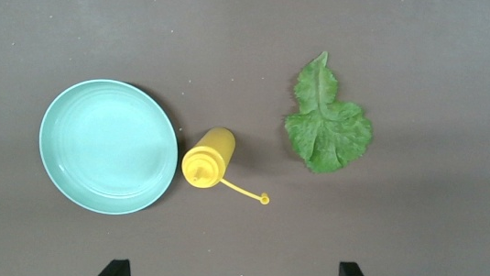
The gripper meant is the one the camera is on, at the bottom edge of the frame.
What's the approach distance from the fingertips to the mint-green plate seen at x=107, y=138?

14.4in.

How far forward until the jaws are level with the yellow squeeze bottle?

8.5in.

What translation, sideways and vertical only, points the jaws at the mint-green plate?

Left by 8.4in and up by 0.8in.

